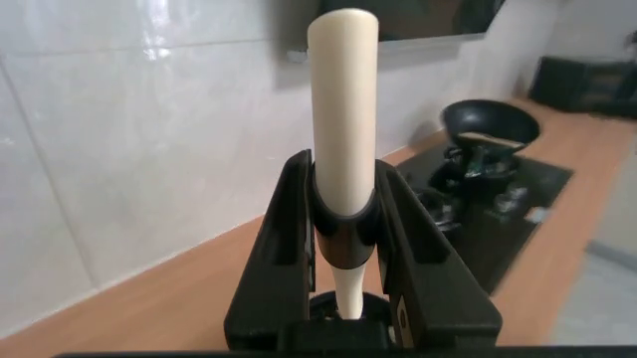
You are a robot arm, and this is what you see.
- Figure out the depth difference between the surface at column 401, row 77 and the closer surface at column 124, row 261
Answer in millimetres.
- Approximately 412 millimeters
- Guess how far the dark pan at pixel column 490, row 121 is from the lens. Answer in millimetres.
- Approximately 1011 millimeters
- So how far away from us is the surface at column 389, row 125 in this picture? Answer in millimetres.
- Approximately 1094 millimeters
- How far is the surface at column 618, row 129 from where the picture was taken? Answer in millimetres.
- Approximately 1428 millimeters
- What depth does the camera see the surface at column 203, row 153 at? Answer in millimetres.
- Approximately 632 millimeters
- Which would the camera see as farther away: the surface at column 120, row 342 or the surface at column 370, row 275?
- The surface at column 370, row 275
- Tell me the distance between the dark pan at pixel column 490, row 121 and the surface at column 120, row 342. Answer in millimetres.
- Approximately 1091 millimeters
